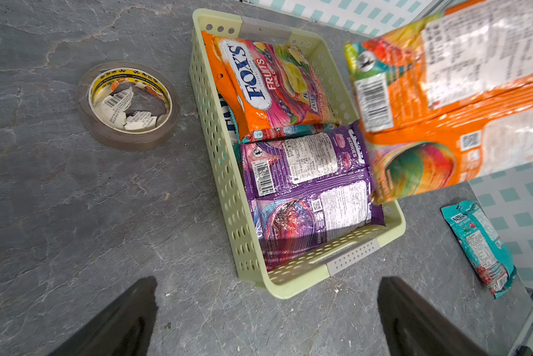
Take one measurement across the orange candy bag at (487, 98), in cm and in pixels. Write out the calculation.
Physical span ≈ 11.2 cm
Edges: (460, 4), (507, 168)
Apparent span = √((507 - 460)² + (168 - 4)²) = 171 px
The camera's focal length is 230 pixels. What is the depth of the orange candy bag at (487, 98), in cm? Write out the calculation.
Distance = focal length · physical span / apparent span = 230 · 11.2 / 171 = 15.1 cm
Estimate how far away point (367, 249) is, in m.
0.248
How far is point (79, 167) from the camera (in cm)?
22.9
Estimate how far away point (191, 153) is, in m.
0.287
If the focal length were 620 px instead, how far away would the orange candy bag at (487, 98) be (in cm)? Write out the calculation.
Distance = focal length · physical span / apparent span = 620 · 11.2 / 171 = 40.6 cm
